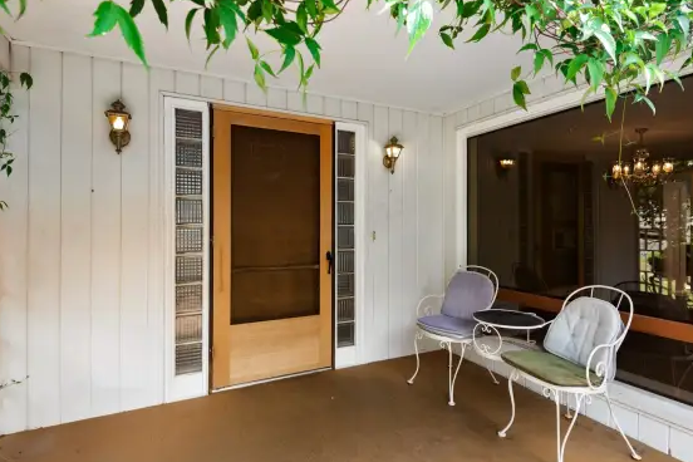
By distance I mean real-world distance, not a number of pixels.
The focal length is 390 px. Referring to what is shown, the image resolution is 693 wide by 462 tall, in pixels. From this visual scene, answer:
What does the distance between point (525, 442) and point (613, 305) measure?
1058mm

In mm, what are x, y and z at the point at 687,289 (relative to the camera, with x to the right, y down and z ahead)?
(2057, 353, 2246)

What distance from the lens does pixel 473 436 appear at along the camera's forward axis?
249 centimetres

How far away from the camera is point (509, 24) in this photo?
2342mm

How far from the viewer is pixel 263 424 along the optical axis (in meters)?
2.70

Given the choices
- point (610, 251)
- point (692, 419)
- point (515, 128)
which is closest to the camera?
point (692, 419)

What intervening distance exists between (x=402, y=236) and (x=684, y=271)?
7.39 feet

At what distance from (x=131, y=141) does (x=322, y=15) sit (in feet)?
7.87

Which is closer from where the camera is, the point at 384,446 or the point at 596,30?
the point at 596,30

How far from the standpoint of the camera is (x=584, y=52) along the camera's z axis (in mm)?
1165

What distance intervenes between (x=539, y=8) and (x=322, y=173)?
8.75 feet

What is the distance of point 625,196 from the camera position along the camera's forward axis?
2539 millimetres

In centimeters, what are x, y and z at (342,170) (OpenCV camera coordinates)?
(-3, -58, 372)

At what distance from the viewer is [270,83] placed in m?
3.32

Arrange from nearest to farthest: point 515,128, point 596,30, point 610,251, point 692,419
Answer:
point 596,30, point 692,419, point 610,251, point 515,128

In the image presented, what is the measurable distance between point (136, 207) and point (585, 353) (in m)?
3.18

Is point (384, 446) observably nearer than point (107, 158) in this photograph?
Yes

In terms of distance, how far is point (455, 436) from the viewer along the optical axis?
2.50 metres

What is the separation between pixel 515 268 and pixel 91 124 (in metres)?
3.54

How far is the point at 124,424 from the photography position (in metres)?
2.72

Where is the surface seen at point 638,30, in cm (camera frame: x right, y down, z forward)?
(84, -58, 108)

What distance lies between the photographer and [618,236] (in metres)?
2.62
